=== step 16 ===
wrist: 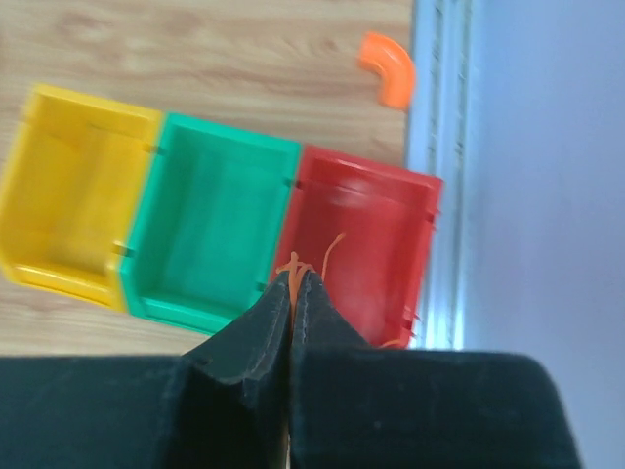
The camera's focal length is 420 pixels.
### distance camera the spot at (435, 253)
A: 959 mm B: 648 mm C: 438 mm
C: 438 mm

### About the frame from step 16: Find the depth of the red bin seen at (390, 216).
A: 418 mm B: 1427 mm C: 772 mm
A: 418 mm

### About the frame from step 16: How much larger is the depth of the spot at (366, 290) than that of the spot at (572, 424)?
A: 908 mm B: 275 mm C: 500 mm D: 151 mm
D: 151 mm

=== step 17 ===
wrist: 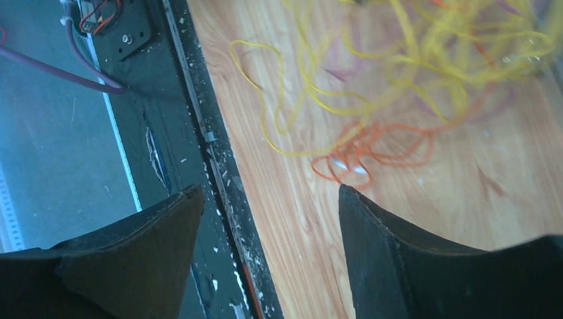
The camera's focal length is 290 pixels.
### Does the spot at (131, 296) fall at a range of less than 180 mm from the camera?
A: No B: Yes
B: Yes

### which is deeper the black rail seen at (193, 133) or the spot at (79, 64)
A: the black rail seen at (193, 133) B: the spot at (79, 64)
B: the spot at (79, 64)

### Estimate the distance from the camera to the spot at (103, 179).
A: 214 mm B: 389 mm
B: 389 mm

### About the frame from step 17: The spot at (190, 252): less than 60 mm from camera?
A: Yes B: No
B: No

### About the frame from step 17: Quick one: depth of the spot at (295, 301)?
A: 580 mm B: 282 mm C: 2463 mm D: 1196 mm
B: 282 mm

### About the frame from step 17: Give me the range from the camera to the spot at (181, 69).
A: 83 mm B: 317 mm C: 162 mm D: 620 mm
B: 317 mm

